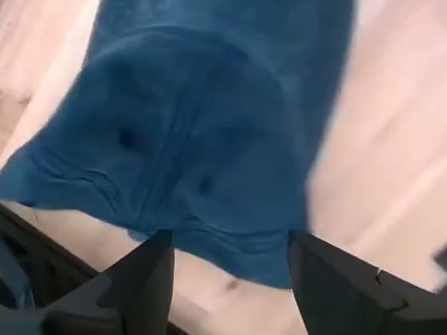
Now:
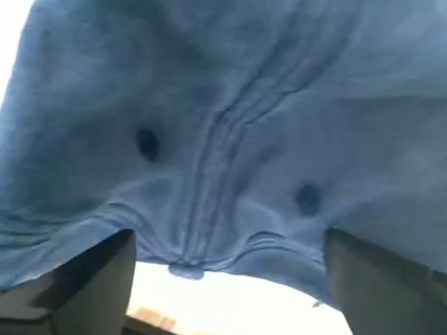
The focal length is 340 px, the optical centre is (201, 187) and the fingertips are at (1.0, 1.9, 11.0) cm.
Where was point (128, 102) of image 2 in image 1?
[119, 114]
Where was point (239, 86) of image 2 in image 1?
[171, 116]
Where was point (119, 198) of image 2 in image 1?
[105, 170]
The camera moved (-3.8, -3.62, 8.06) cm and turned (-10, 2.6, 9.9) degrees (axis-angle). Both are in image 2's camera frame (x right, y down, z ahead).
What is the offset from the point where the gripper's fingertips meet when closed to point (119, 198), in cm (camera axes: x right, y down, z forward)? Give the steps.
Match in image 1: (105, 170)
Lens distortion: small
Without the rotation = (105, 170) rotated by (10, -2.6, -9.9) degrees = (79, 128)
Disparity in y = 128 - 198 = -70 px
Pixels from centre = 128 - 187 = -59 px
Depth = (focal length × move down - pixels from centre × move ahead) / disparity = (340 × (-3.62) - (-59) × 8.06) / (-70) = (-1230.8 - (-475.54)) / (-70) = -755.26 / (-70) = 10.8 cm
Right of the camera = (x - centre x) × depth / focal length = (119 - 201) × 10.8 / 340 = -2.6 cm
Down from the camera = (y - centre y) × depth / focal length = (198 - 187) × 10.8 / 340 = 0.3 cm
From the fingertips = (right, down, depth) - fingertips = (-2.6, 0.3, 10.8) - (1.0, 1.9, 11.0) = (-3.6, -1.6, -0.2) cm
Between the fingers? maybe
